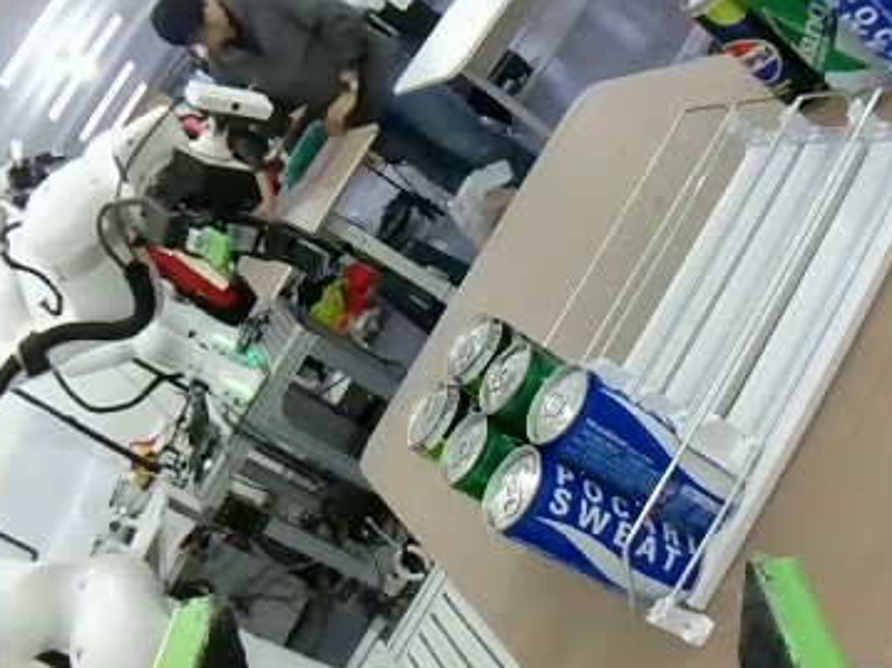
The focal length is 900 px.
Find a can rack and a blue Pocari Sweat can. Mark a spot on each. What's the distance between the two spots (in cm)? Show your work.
Can rack: pixel (739, 348), depth: about 61.9 cm
Blue Pocari Sweat can: pixel (590, 428), depth: about 48.4 cm
Gap across the image: about 12.2 cm
Depth gap = 61.9 - 48.4 = 13.5 cm
Straight-line distance = sqrt(gap across the image^2 + depth gap^2) = sqrt(12.2^2 + 13.5^2) = 18.2 cm
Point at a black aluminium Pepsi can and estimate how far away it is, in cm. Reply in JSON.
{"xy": [711, 1], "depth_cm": 64.8}
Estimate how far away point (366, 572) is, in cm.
274.6
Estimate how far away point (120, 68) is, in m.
4.37
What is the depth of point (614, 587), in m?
0.52
